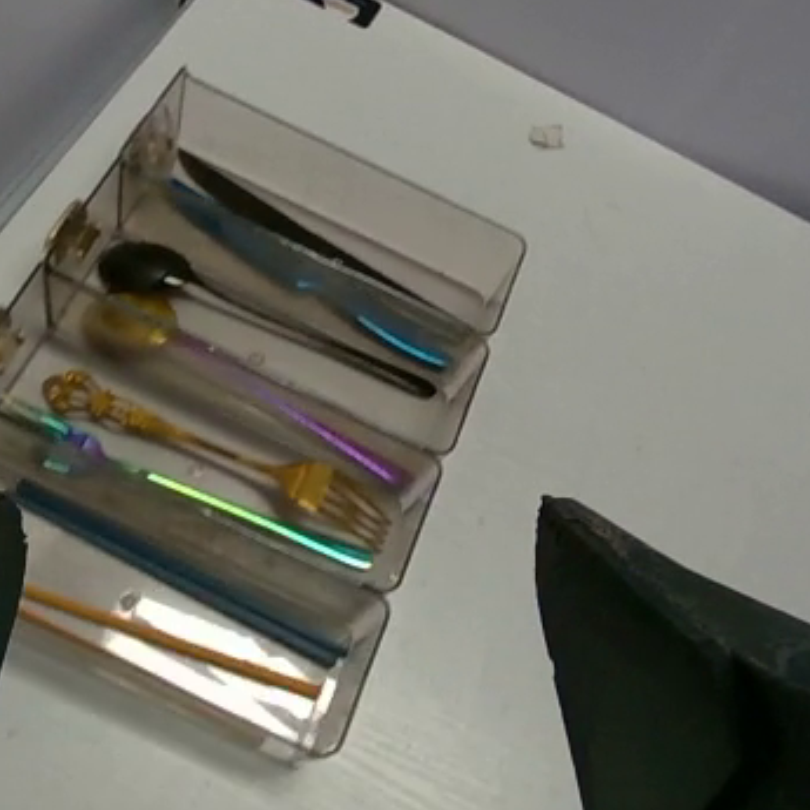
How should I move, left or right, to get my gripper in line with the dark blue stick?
left
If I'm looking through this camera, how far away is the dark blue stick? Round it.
47 centimetres
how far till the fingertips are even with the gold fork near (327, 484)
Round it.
21 centimetres
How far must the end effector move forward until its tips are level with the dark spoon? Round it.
32 centimetres
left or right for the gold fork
right
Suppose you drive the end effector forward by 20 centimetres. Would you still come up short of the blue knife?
yes
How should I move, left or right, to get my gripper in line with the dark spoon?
left
